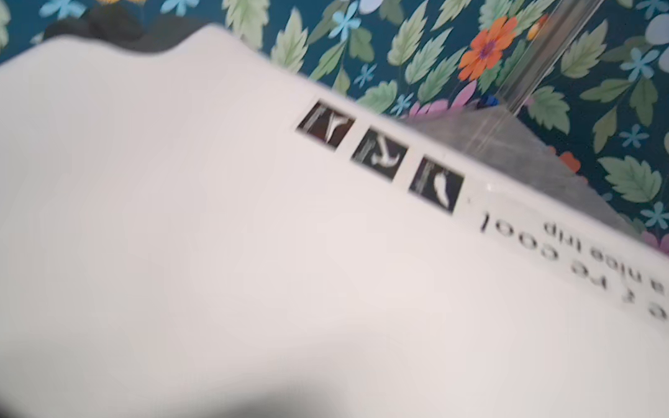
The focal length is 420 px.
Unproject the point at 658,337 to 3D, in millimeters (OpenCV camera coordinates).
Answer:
(121, 48, 186)

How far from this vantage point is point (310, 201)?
171 mm

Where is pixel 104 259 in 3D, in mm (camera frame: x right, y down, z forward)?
(-77, 16, 125)

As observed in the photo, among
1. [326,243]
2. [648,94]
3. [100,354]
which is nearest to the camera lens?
[100,354]

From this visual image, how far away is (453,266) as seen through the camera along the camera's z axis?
0.569ft

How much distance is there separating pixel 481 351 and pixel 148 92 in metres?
0.169

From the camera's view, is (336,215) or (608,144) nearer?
(336,215)

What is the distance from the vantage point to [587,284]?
0.629ft

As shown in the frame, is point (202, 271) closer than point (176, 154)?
Yes

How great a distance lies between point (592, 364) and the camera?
164 mm

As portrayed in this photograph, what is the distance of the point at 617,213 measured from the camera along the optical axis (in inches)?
26.49

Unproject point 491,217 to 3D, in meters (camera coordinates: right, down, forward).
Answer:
(0.065, 0.005, 0.201)

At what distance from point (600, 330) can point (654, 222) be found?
0.559 m

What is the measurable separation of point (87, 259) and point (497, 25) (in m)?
0.603

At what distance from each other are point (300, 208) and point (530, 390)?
98 mm

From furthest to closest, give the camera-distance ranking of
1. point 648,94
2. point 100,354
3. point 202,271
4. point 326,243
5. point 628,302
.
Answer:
point 648,94, point 628,302, point 326,243, point 202,271, point 100,354

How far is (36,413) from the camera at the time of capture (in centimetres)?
9.6

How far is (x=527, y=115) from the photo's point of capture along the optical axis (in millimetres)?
737

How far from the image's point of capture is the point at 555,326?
17.0 cm

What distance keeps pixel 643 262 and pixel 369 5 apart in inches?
13.59

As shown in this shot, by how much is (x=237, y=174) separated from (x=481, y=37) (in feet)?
1.718

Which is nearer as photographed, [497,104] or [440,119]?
[440,119]

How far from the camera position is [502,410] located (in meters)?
0.141
